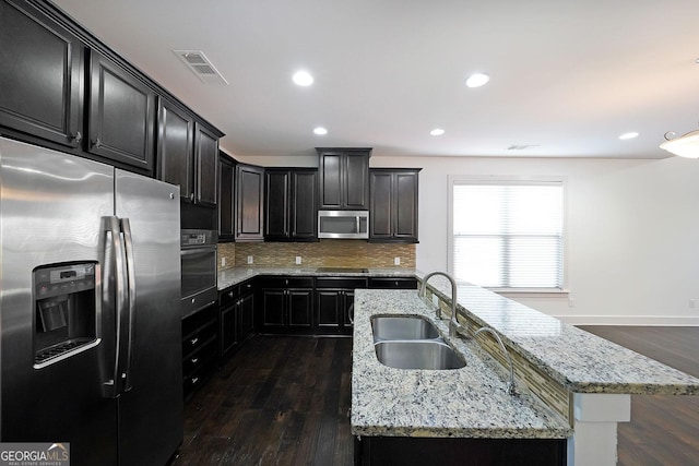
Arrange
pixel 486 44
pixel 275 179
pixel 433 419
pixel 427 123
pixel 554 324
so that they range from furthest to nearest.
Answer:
pixel 275 179
pixel 427 123
pixel 486 44
pixel 554 324
pixel 433 419

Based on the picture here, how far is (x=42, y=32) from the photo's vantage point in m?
1.27

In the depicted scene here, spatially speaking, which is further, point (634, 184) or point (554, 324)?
point (634, 184)

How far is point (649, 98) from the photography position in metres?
2.69

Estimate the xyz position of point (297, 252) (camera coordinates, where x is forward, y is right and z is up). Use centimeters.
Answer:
(477, -84, -32)

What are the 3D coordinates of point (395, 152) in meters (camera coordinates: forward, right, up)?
(4.53, 0.72, 1.25)

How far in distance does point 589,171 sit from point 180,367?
20.0 feet

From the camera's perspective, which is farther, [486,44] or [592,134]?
[592,134]

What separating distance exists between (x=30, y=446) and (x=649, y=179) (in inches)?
287

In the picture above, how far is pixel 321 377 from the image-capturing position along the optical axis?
9.71ft

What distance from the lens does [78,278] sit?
46.6 inches

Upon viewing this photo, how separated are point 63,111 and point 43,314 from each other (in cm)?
93

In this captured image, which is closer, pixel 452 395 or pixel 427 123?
pixel 452 395

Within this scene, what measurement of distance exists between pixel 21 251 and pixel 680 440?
3.96 meters

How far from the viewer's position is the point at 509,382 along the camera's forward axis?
3.65 ft

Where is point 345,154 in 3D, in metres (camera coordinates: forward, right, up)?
(4.27, -0.06, 1.14)

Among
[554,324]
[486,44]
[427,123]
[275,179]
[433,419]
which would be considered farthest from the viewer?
[275,179]

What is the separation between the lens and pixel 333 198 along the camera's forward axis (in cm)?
430

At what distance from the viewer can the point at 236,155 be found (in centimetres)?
481

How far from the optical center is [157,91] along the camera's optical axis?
206 cm

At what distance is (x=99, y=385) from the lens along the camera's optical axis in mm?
1274

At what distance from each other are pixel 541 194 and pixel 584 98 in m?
2.40

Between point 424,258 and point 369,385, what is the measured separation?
12.7 feet
